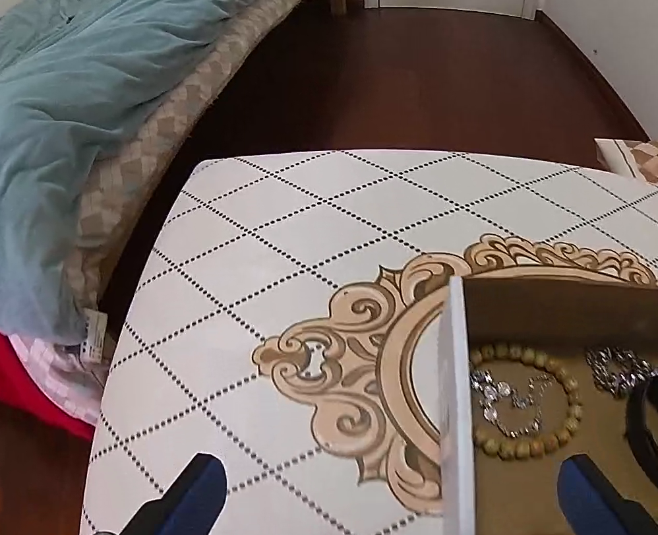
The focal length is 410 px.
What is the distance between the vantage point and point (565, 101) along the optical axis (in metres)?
1.235

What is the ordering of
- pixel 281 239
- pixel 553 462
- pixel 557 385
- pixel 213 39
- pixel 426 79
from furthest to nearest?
pixel 426 79
pixel 213 39
pixel 281 239
pixel 557 385
pixel 553 462

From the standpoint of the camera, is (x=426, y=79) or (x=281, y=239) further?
(x=426, y=79)

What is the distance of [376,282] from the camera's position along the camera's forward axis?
269 millimetres

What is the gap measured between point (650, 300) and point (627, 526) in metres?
0.164

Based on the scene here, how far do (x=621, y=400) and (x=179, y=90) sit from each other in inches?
24.29

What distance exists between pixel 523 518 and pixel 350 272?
0.623 ft

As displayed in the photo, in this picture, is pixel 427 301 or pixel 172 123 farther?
pixel 172 123

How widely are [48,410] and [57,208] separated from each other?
275mm

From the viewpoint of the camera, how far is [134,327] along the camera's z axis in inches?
10.81

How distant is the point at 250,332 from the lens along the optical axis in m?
0.259

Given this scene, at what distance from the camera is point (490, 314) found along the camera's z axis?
0.199 metres

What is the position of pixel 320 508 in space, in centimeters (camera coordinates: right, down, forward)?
(-0.8, 12.5, 18.6)

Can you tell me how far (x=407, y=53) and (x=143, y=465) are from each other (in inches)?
66.78

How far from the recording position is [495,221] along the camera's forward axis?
0.290 meters

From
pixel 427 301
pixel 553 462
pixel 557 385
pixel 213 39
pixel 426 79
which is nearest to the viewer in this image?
pixel 553 462

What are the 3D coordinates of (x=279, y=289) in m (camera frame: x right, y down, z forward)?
(-0.034, 0.015, 0.276)

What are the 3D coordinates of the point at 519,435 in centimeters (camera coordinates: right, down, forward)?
(10.4, 9.0, 19.1)

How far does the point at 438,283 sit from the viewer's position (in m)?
0.262

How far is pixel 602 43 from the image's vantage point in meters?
1.158

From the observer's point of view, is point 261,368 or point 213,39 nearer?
point 261,368

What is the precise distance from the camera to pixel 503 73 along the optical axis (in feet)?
4.488

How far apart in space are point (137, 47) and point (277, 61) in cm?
129.1
